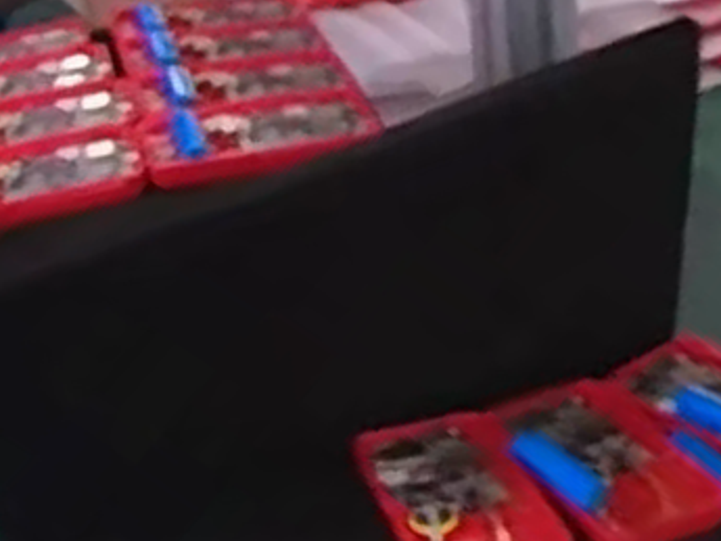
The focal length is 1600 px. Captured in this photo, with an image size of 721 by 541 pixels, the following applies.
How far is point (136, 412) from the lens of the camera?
2.184 ft

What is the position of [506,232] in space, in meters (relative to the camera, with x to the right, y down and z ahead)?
(0.064, -0.016, 0.700)

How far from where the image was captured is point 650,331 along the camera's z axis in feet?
2.574

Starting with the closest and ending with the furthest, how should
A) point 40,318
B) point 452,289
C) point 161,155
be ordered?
point 40,318 < point 452,289 < point 161,155

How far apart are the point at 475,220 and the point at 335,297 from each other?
0.227ft

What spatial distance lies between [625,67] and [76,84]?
37.1 centimetres

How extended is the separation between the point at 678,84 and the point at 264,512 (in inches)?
10.22

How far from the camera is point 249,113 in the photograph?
86.8 centimetres

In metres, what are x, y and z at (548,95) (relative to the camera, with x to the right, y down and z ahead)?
(0.079, -0.074, 0.671)

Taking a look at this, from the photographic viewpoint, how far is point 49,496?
658 mm

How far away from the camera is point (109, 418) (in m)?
0.660

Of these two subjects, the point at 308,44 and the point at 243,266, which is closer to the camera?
the point at 243,266

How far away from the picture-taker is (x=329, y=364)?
696 mm

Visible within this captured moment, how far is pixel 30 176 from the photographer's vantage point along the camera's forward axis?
82.9 centimetres

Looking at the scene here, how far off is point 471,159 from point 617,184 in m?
0.076

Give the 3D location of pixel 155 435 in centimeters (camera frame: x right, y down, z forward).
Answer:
(-8.5, 6.9, 67.3)

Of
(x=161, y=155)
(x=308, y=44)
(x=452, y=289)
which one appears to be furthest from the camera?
(x=308, y=44)

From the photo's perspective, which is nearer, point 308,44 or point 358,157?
point 358,157

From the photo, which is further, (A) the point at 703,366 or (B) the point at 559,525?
(A) the point at 703,366

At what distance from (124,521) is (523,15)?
29.6 cm

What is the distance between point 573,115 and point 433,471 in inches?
6.59

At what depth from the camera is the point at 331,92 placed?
2.895ft

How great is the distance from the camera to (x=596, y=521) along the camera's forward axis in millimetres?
662
